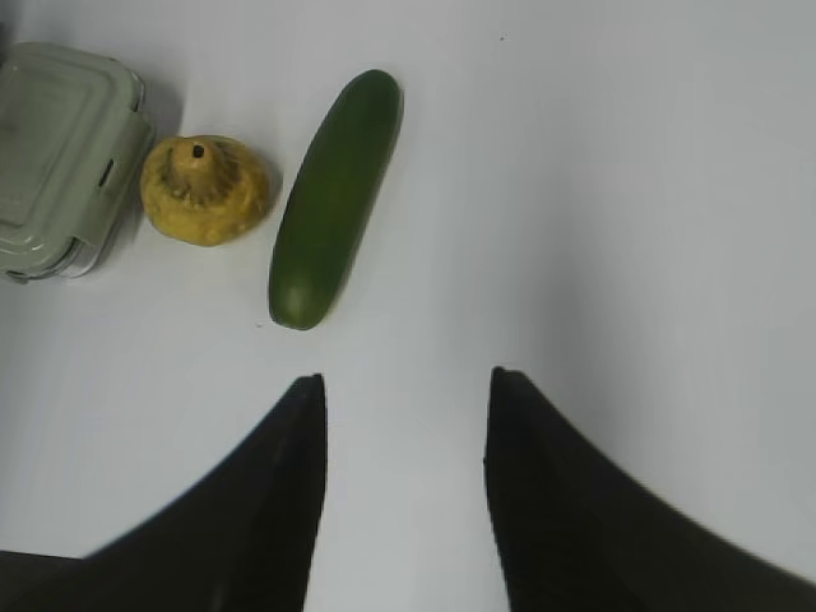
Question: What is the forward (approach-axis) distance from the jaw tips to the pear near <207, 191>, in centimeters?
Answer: approximately 25.0cm

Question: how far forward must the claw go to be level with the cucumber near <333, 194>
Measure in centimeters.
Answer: approximately 26.4cm

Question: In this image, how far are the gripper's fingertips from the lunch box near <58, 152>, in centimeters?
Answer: approximately 34.8cm

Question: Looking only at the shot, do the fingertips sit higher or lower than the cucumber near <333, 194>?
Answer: lower

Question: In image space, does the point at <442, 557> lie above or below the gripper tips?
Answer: below

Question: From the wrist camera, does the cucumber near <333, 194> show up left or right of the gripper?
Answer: left

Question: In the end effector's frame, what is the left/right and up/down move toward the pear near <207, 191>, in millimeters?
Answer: 108mm left, 27mm down

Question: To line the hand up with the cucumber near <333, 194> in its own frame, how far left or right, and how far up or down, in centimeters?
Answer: 3.8cm left, 3.3cm down

